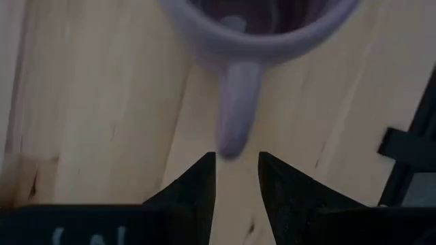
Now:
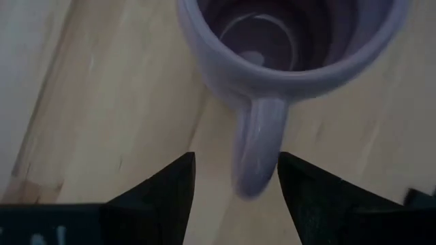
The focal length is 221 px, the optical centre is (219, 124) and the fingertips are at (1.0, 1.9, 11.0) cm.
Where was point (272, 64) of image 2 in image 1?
[253, 26]
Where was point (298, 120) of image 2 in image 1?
[283, 75]
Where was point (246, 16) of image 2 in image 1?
out of view
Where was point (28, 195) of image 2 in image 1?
[27, 169]
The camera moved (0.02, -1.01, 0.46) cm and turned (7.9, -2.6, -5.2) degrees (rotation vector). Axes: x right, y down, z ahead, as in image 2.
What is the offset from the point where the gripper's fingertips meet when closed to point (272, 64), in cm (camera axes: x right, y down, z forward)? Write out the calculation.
In image 1: (253, 26)
Lens distortion: small
With the camera's turn undone = (253, 26) rotated by (-7.9, 2.6, 5.2) degrees = (269, 64)
Shift in x = 269 - 272 = -3 px, too small to triangulate
Depth ≈ 16.7 cm
Right of the camera = (x - centre x) * depth / focal length = (272 - 219) * 16.7 / 221 = 4.0 cm
Down from the camera = (y - centre y) * depth / focal length = (64 - 124) * 16.7 / 221 = -4.5 cm
Offset = (right, down, depth) - fingertips = (4.0, -4.5, 16.7) - (1.0, 1.9, 11.0) = (3.0, -6.4, 5.7) cm
Between the fingers? no
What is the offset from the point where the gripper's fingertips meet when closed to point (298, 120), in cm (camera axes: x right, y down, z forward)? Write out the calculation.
In image 1: (283, 75)
Lens distortion: small
With the camera's turn undone = (283, 75) rotated by (-7.9, 2.6, 5.2) degrees = (296, 112)
Shift in y = 112 - 120 = -8 px, too small to triangulate
Depth ≈ 18.3 cm
Right of the camera = (x - centre x) * depth / focal length = (298 - 219) * 18.3 / 221 = 6.5 cm
Down from the camera = (y - centre y) * depth / focal length = (120 - 124) * 18.3 / 221 = -0.3 cm
Offset = (right, down, depth) - fingertips = (6.5, -0.3, 18.3) - (1.0, 1.9, 11.0) = (5.5, -2.2, 7.3) cm
Between the fingers? no
